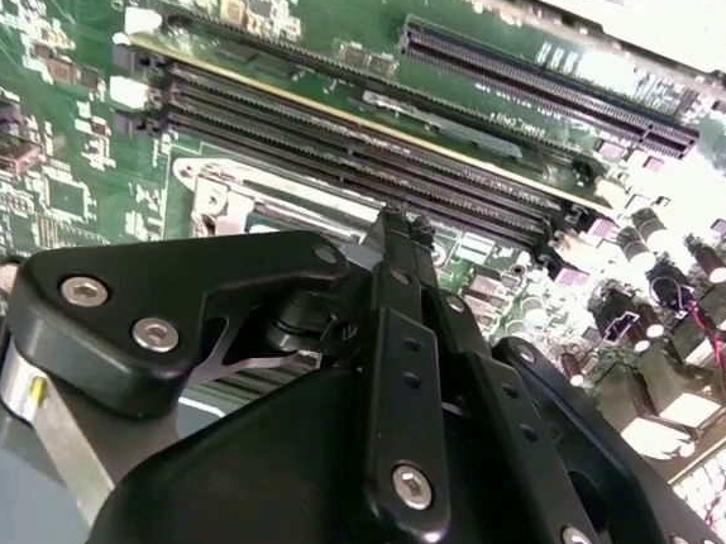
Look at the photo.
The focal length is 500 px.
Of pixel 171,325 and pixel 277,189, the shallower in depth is pixel 171,325.
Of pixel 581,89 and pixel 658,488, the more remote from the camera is pixel 581,89.
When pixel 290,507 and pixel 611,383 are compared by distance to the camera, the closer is pixel 290,507.
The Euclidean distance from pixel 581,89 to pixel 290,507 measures 0.13 meters.
